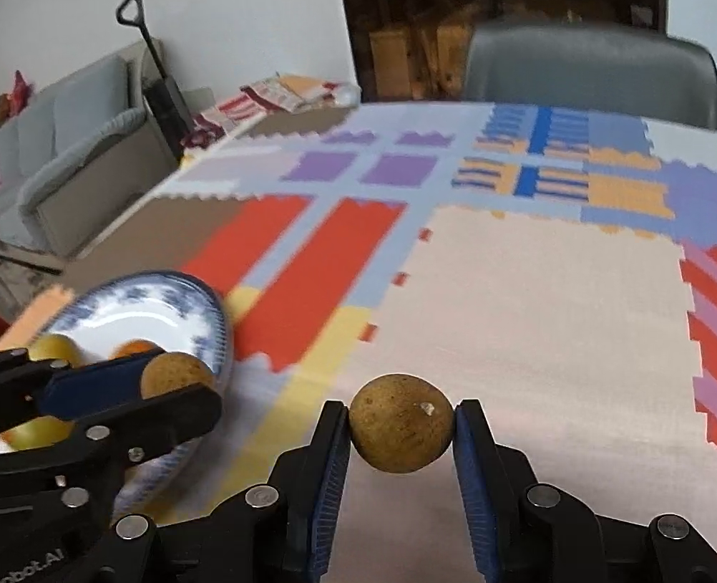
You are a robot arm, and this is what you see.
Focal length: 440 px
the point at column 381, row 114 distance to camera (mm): 534
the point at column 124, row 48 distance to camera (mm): 1759
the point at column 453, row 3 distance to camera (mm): 1012
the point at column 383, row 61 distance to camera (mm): 1194
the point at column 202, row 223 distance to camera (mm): 400
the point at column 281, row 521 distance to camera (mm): 75
